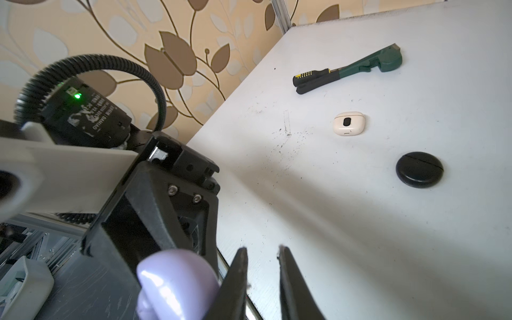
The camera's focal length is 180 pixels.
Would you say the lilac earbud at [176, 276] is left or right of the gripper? left
